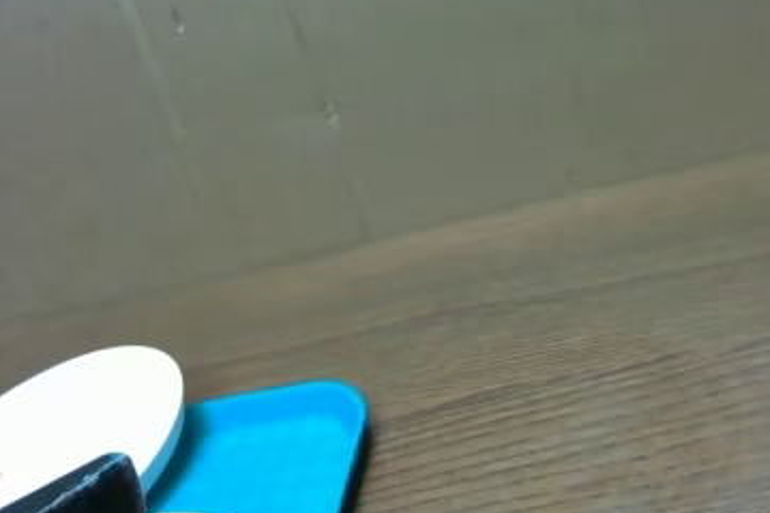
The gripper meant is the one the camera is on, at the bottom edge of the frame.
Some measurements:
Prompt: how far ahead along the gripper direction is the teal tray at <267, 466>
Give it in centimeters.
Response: 23.3

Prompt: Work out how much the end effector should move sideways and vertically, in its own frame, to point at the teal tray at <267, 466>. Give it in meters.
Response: left 0.119, down 0.212

